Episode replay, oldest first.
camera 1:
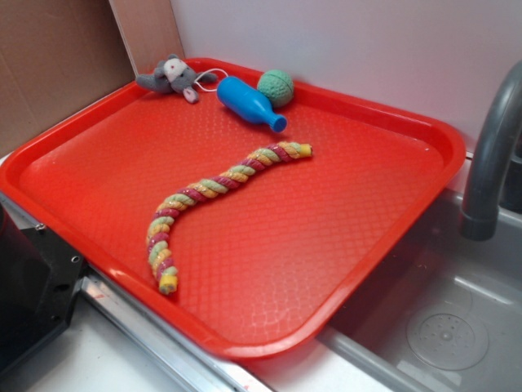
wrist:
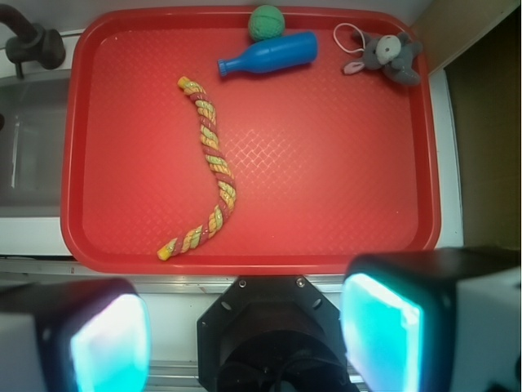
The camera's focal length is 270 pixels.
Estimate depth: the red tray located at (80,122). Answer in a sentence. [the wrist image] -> I'd estimate 29 cm.
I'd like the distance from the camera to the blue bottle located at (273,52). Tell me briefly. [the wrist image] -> 28 cm, roughly.
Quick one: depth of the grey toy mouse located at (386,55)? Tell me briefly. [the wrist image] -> About 28 cm from the camera.
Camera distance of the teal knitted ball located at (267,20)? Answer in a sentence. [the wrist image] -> That's 28 cm.
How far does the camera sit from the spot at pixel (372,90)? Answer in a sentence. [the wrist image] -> That's 31 cm.
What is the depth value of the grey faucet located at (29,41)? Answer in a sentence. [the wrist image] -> It's about 27 cm away.
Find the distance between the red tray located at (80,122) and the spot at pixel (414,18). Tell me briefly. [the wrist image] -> Roughly 40 cm.
